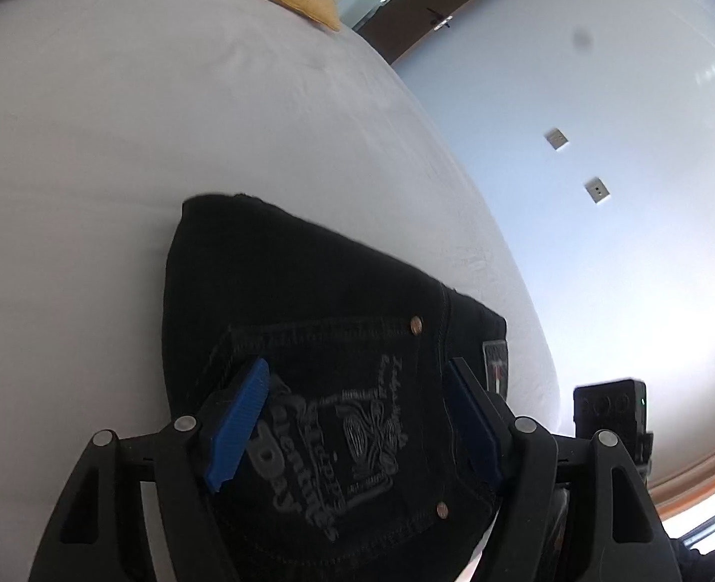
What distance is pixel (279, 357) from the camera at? 13.1 centimeters
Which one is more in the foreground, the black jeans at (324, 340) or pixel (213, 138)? the black jeans at (324, 340)
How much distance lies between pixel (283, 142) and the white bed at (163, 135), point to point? 11.8 centimeters
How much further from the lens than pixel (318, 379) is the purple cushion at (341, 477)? not found
